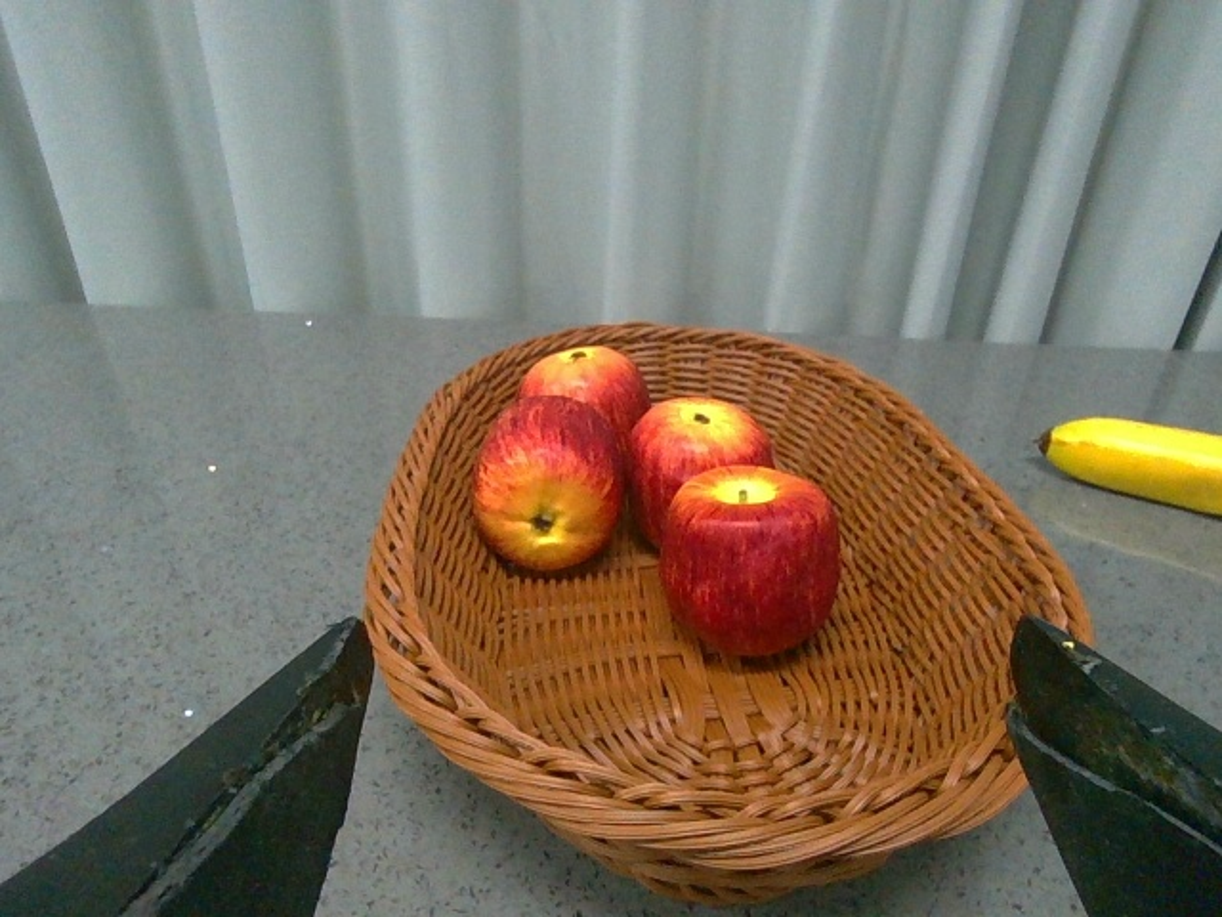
Which side edge of the frame is the long banana closest to: right or left? -> right
To switch this shot from landscape to portrait, suppose you rotate it a quarter turn to the left, counterclockwise. Would the long banana then sit above or below the red-and-yellow apple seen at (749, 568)? -> above
If a depth map placed the red-and-yellow apple at the distance where the long banana really is, would the mapped distance for the red-and-yellow apple be too high or too low? -> too high
If a radar at the camera scanned the scene, which of the long banana or the red-and-yellow apple would give the longer echo delay? -> the long banana
